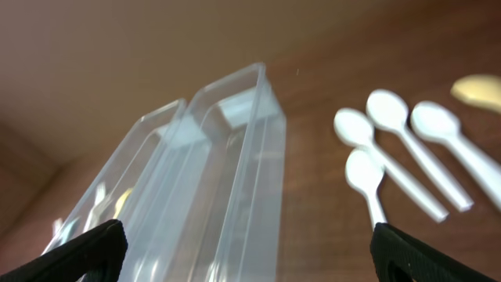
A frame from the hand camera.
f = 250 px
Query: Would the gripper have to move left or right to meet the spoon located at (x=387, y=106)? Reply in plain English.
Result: Horizontally, the spoon located at (x=387, y=106) is offset from the gripper to the right.
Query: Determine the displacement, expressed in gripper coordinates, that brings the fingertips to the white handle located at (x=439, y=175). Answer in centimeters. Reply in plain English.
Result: In the end effector's own frame, reaching the white handle located at (x=439, y=175) takes a move of 17.3 cm right, 5.3 cm down and 12.5 cm forward.
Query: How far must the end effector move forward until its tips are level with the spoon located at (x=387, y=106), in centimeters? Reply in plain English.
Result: The axial distance from the jaws to the spoon located at (x=387, y=106) is 22.4 cm.
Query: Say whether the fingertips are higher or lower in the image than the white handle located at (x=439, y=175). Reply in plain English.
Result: The fingertips are lower in the image.
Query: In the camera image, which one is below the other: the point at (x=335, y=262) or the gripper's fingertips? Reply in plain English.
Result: The point at (x=335, y=262) appears below the gripper's fingertips in the camera image.
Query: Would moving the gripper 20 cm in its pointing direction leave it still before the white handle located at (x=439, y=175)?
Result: no
